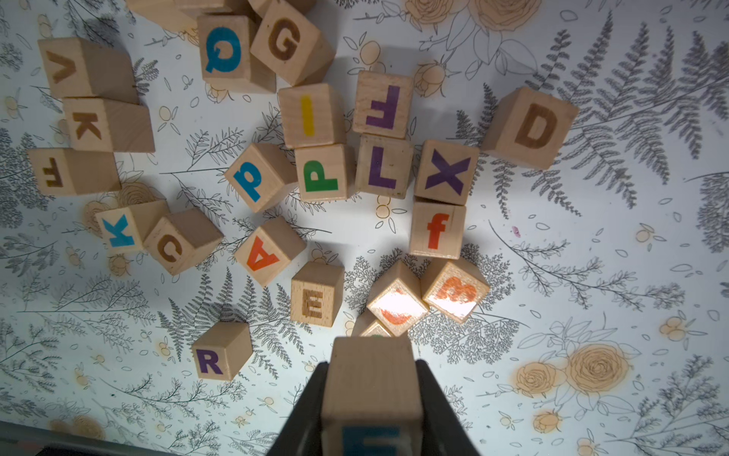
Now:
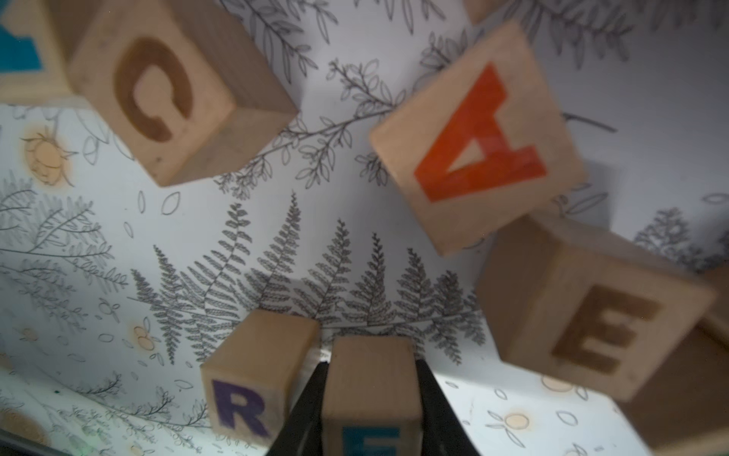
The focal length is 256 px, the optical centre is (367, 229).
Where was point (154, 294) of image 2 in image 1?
[169, 323]
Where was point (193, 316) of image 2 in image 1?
[189, 331]
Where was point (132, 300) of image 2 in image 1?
[158, 328]
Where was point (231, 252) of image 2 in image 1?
[204, 296]
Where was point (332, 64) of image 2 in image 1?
[234, 219]
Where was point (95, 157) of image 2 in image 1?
[141, 261]
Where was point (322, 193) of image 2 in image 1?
[238, 266]
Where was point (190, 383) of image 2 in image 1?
[190, 371]
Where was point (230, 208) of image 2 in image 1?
[202, 276]
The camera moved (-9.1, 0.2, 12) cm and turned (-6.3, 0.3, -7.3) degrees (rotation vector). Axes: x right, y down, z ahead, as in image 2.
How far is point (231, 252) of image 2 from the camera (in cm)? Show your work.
Same point in image 1: (204, 296)
Lens distortion: small
With the camera's turn undone = (204, 296) rotated by (6.3, -0.3, 7.3) degrees = (200, 246)
Parallax in x = 200 − 231 = -31 px
Pixels from centre = 200 − 367 = -167 px
Depth = (focal length × move right − pixels from centre × move ahead) / parallax = (256 × (-9.1) − (-167) × 12) / (-31) = (-2329.6 − (-2004)) / (-31) = -325.6 / (-31) = 10.5 cm
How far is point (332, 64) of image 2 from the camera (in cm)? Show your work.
Same point in image 1: (234, 219)
Lens distortion: small, but non-square pixels can throw off triangulation
Depth ≈ 7.3 cm
